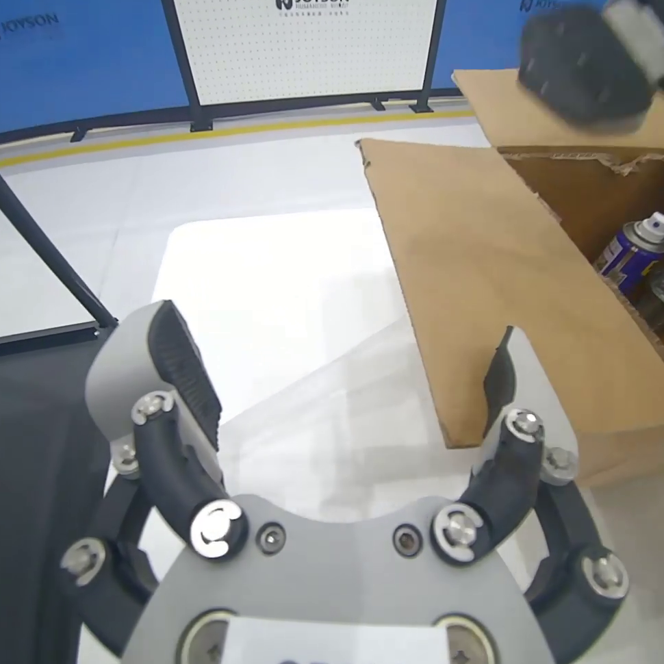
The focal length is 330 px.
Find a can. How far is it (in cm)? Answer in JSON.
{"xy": [641, 243], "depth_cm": 28.4}
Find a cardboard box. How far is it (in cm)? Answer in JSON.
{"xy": [495, 238], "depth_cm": 19.0}
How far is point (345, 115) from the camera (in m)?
2.115
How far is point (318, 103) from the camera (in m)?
2.059
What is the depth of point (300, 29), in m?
1.733
